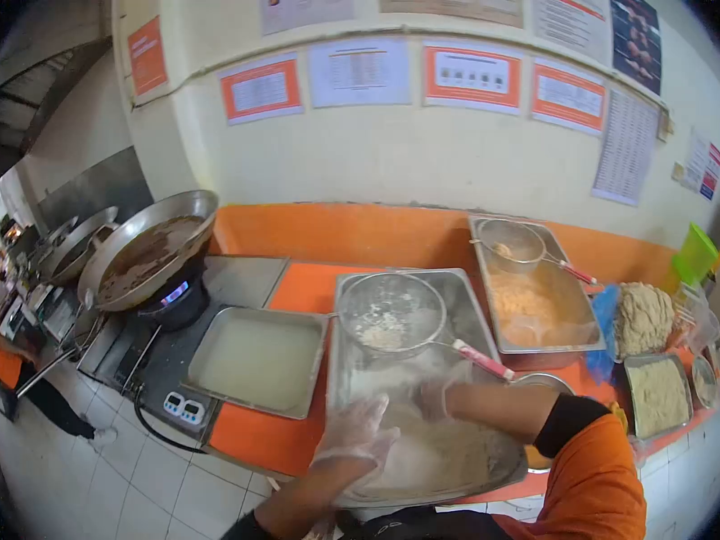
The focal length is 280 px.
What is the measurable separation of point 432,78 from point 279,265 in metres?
0.806

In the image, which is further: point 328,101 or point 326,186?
point 326,186

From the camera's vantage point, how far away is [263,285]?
0.964 m

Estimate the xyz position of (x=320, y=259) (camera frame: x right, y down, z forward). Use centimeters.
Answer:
(-18.0, -4.7, 125.2)

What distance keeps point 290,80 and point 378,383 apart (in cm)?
89.8

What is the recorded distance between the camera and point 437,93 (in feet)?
2.155

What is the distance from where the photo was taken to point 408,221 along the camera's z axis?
3.256 feet

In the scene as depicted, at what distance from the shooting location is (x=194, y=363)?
547 millimetres

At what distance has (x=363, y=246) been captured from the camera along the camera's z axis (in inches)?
44.38

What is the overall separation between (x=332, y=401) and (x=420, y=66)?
33.64 inches

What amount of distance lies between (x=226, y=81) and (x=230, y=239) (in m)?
0.688

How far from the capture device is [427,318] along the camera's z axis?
0.734m

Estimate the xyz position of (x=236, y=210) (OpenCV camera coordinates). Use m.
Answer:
(-0.514, -0.248, 1.051)

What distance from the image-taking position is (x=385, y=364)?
651 millimetres

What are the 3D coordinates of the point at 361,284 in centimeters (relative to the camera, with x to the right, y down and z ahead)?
(0.3, 3.4, 67.8)

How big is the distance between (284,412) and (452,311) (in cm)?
49.4

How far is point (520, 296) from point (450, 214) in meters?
0.371

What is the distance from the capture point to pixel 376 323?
66.2 cm

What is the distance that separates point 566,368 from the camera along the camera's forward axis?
1.774 feet
